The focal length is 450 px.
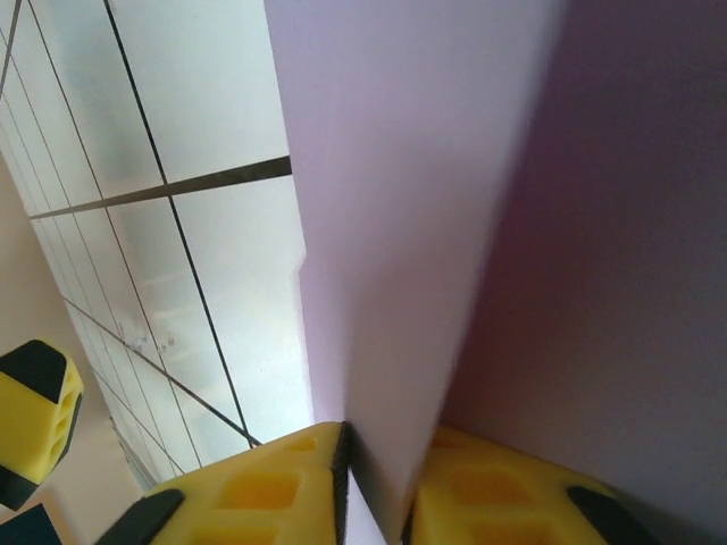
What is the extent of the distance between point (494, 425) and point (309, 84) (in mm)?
66

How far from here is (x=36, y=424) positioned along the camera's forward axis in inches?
7.21

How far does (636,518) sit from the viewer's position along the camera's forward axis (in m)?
0.062

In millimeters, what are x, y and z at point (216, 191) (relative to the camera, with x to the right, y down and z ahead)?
(-41, -24, 125)

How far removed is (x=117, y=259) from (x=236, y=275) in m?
0.152

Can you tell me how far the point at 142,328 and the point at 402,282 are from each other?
0.787 ft

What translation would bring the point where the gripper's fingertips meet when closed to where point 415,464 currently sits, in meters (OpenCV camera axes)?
(0.006, -0.005, -0.023)

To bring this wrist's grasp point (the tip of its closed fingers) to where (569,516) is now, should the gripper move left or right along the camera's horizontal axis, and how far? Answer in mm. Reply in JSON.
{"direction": "right", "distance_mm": 24}

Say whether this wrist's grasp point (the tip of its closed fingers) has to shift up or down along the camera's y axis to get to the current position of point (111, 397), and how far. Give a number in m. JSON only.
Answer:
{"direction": "down", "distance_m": 0.112}

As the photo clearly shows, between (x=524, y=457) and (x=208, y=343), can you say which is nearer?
(x=524, y=457)

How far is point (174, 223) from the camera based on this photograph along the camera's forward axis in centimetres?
15.9

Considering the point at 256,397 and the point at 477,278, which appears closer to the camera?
the point at 477,278

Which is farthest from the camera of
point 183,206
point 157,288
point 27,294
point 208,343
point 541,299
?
point 27,294

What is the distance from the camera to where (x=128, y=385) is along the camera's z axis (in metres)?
0.388

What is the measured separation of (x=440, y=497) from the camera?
6.1 centimetres

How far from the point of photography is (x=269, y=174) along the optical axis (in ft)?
0.333

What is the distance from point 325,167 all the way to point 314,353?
0.049 metres

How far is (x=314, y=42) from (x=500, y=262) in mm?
47

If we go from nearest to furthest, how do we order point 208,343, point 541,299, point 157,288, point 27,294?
1. point 541,299
2. point 208,343
3. point 157,288
4. point 27,294

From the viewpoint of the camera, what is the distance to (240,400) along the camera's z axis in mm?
172

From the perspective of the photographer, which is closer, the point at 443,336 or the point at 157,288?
the point at 443,336

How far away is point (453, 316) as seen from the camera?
68mm

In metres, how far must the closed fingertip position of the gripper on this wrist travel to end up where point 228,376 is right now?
0.096

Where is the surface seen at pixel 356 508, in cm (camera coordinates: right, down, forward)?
(-0.1, 4.7, 9.1)

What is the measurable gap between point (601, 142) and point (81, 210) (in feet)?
1.007

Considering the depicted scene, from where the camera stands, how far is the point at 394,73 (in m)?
0.061

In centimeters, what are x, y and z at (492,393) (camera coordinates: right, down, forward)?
(2.1, 1.9, 7.3)
